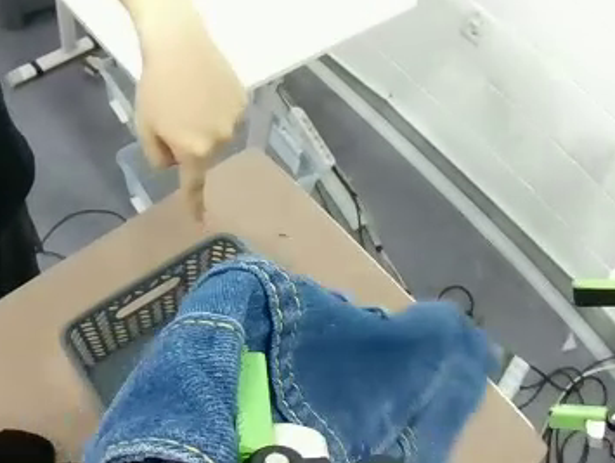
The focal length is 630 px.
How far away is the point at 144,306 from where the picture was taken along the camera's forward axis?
2.234ft

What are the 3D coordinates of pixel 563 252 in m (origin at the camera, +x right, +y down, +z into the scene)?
(0.816, 0.072, 1.884)

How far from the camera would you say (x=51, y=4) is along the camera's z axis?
216.9 cm

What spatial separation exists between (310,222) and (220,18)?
448mm

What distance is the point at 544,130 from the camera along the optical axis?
1.72m

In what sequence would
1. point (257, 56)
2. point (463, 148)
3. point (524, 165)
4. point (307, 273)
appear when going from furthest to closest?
point (463, 148) > point (524, 165) > point (257, 56) > point (307, 273)

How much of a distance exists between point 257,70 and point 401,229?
41.62 inches

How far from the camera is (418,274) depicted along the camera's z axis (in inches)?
74.34

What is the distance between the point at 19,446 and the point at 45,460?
31 millimetres

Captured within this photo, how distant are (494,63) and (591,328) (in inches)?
35.03

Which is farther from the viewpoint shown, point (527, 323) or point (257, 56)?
point (527, 323)

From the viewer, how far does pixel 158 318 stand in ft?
2.39

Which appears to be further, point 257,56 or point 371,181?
point 371,181

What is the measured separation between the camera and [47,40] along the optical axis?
213.2 centimetres

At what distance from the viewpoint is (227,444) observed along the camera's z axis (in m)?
0.11

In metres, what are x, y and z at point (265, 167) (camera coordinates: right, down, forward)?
(-0.059, -0.092, 0.895)

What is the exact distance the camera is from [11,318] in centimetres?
71.2
